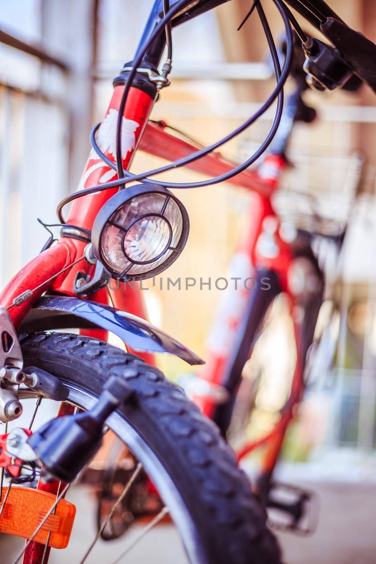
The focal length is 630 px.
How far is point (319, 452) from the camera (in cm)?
131.5
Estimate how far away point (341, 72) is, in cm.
53.0
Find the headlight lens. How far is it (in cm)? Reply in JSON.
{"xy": [140, 232], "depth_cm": 45.5}
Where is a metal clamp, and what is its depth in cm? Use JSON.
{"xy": [151, 76], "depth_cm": 51.0}
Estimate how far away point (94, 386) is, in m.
0.432
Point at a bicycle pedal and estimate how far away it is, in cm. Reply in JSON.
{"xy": [293, 509], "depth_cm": 88.6}
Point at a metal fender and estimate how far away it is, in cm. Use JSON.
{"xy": [105, 321], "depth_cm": 45.3}
